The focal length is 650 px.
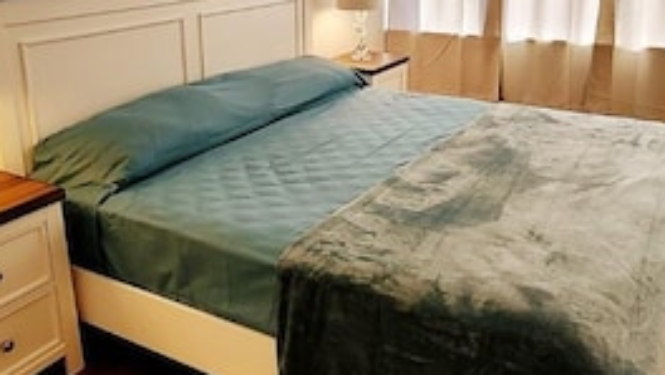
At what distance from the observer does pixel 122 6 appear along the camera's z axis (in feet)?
8.27

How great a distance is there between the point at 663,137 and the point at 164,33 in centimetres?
209

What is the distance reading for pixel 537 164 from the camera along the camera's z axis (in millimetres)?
2283

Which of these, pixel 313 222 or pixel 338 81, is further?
pixel 338 81

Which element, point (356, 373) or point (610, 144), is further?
point (610, 144)

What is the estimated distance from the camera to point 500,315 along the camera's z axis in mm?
1469

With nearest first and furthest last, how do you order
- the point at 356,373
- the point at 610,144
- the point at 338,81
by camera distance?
1. the point at 356,373
2. the point at 610,144
3. the point at 338,81

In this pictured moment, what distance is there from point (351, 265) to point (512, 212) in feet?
1.85

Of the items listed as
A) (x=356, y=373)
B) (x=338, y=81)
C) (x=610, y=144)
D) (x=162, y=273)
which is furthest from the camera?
(x=338, y=81)

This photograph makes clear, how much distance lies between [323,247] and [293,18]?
2.09 meters

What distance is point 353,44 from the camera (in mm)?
4148

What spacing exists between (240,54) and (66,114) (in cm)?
101

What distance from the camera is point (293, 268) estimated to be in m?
1.71

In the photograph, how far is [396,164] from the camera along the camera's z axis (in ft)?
7.66

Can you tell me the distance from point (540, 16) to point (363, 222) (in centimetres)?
269

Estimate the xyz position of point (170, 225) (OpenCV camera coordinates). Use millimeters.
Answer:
(-471, 99, 1949)

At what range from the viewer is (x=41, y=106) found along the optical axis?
7.59 feet

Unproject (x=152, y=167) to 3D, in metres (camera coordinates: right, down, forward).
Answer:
(-0.61, -0.08, 2.26)

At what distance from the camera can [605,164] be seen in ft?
7.46

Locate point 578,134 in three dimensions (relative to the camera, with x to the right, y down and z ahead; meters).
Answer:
(0.98, -0.22, 2.57)

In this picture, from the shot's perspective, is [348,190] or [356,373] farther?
[348,190]

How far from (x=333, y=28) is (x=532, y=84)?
4.38ft

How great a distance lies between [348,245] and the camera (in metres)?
1.75
